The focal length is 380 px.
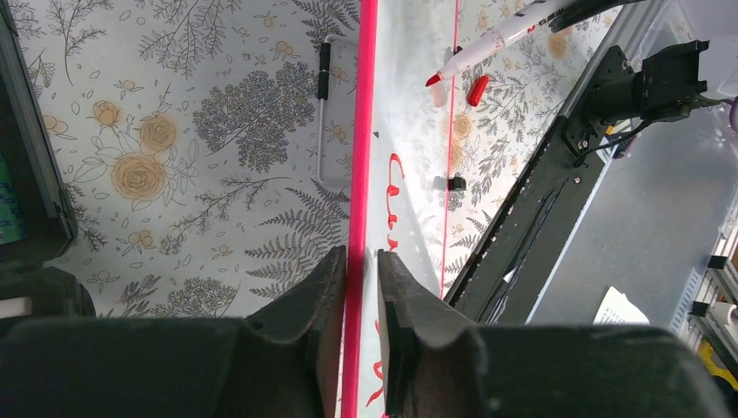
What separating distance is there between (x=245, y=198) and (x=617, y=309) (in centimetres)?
61.3

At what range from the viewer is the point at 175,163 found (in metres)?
0.325

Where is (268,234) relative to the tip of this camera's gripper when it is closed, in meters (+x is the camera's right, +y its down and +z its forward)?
(-0.097, 0.002, 0.213)

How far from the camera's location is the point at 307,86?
377mm

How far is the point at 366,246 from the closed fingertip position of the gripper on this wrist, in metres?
0.005

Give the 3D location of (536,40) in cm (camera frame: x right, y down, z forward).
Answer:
(23.3, -24.3, 52.2)

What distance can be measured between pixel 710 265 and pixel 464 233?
0.646m

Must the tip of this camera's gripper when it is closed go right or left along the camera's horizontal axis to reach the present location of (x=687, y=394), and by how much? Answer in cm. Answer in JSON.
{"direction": "right", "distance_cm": 2.8}

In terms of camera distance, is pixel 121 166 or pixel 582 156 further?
pixel 582 156

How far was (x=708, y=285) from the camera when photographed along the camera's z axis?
2.476 ft

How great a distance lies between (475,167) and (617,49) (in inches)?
13.67

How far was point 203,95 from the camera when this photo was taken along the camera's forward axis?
0.334 metres

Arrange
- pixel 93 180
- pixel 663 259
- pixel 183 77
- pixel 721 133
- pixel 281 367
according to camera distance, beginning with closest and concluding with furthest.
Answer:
pixel 281 367
pixel 93 180
pixel 183 77
pixel 663 259
pixel 721 133

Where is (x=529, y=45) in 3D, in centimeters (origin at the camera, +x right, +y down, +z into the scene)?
(22.1, -23.2, 51.6)

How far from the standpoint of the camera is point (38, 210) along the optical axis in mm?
243

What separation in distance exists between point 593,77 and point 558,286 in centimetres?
32.1

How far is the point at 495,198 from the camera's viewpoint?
49.4cm

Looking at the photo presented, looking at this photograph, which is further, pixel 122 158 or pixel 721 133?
pixel 721 133

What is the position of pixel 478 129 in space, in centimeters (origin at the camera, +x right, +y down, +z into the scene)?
(13.7, -10.7, 47.8)

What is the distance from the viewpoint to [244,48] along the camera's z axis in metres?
0.349

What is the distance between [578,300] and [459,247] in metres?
0.249

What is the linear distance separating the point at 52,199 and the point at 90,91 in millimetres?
101

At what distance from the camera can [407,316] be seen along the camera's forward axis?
0.080 meters

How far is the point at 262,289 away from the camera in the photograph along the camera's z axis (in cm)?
36.1

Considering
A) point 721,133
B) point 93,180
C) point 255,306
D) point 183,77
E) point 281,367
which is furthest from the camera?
point 721,133

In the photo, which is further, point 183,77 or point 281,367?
point 183,77

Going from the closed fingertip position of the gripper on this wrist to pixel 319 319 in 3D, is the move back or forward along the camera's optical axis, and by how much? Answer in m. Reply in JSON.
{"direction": "back", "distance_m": 0.071}
